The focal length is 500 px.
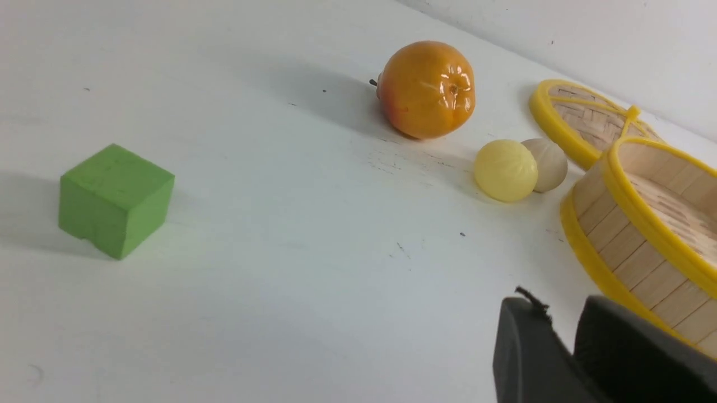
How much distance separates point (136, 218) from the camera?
22.5 cm

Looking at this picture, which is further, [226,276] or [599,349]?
[226,276]

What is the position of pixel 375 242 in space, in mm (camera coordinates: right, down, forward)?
(9, 22, 317)

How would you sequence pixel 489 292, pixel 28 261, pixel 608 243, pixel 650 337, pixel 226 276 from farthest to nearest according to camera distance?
1. pixel 608 243
2. pixel 489 292
3. pixel 226 276
4. pixel 28 261
5. pixel 650 337

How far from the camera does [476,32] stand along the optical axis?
0.734 m

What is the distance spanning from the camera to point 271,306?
0.820 ft

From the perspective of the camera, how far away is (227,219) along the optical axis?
0.917ft

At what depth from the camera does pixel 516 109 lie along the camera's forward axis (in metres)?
0.589

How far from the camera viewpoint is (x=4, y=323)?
0.634 feet

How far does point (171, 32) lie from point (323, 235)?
22.3 centimetres

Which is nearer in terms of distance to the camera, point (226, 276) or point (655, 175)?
point (226, 276)

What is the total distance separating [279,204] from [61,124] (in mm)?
127

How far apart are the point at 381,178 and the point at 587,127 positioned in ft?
1.031

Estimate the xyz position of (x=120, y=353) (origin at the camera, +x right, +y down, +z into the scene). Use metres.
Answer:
(-0.096, 0.058, 0.203)

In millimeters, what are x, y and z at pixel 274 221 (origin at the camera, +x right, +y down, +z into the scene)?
(-50, 8, 294)

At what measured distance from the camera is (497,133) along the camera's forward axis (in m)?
0.517

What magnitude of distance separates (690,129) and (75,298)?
939mm

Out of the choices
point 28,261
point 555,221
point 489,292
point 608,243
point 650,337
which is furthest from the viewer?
point 555,221

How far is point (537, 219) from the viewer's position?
0.423 metres

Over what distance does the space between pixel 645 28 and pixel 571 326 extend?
23.08 inches

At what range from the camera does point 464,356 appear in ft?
0.912

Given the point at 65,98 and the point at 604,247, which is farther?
the point at 604,247

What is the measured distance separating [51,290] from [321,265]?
12.8cm
